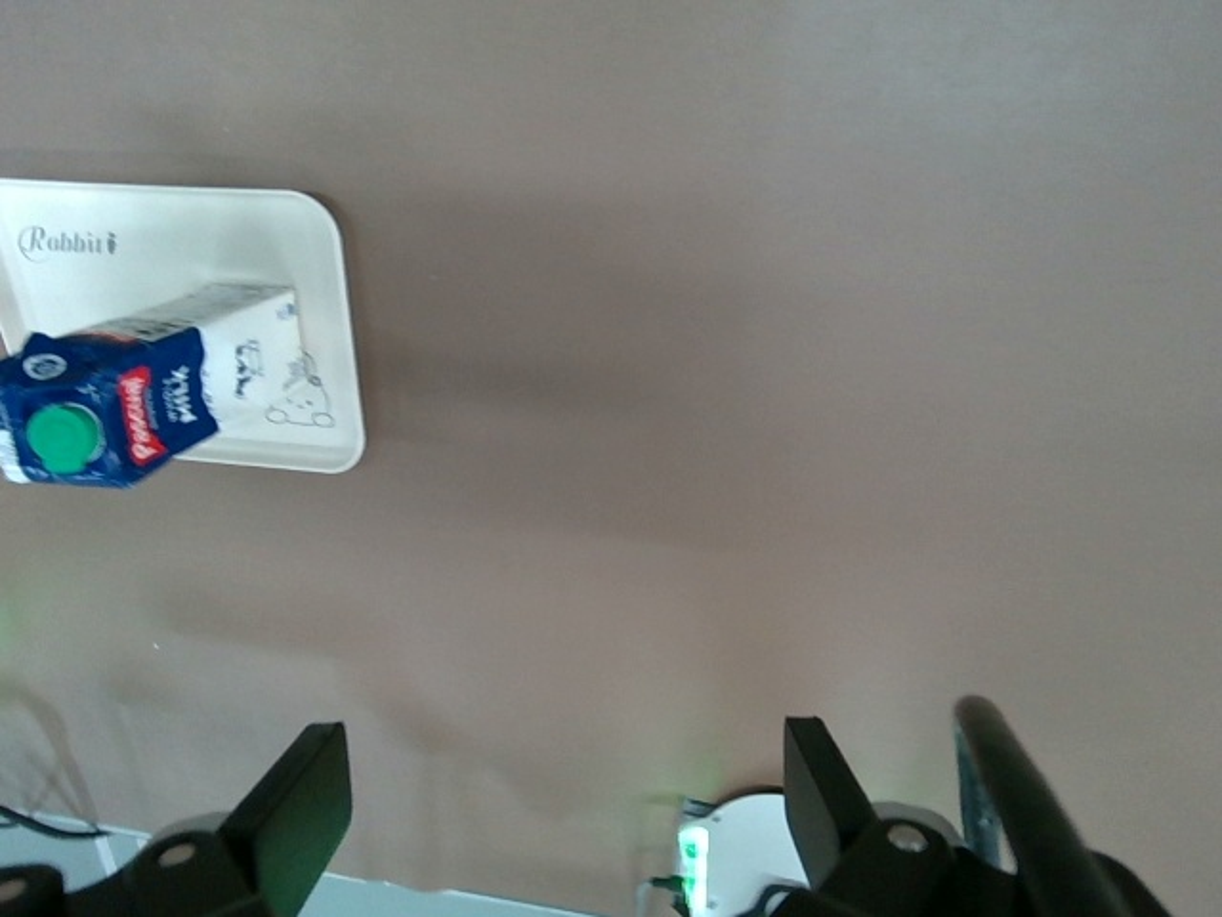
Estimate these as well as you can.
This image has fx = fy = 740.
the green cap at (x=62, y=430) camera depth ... 387 millimeters
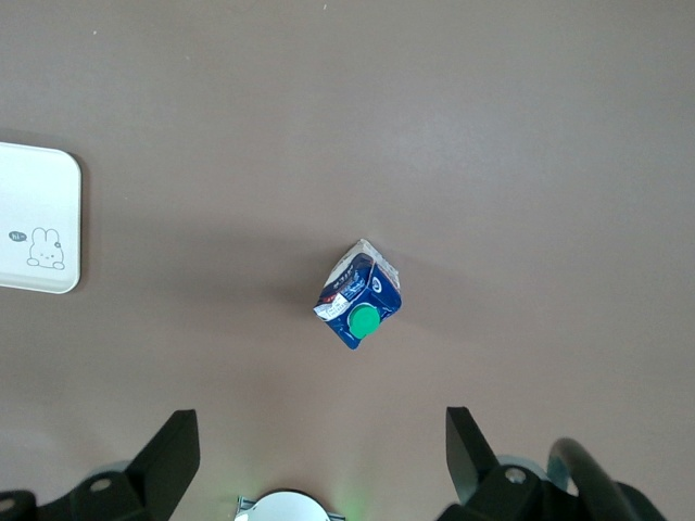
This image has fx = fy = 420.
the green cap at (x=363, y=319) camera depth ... 435 millimeters
